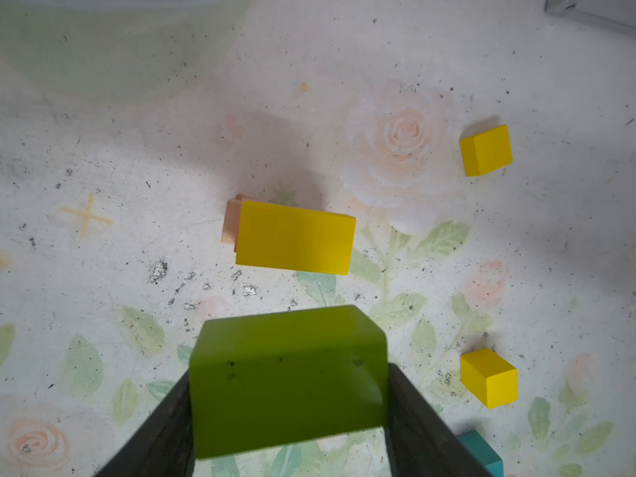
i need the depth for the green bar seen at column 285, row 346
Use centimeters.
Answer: Approx. 8.1 centimeters.
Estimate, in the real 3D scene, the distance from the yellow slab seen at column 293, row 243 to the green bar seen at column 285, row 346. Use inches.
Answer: Approx. 2.4 inches.
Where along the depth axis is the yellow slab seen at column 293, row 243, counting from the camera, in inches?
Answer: Approx. 5.3 inches.
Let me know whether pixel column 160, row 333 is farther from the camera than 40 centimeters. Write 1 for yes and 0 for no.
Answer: 0
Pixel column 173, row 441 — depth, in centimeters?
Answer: Approx. 6.9 centimeters.
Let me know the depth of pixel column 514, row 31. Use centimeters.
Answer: Approx. 22.8 centimeters.
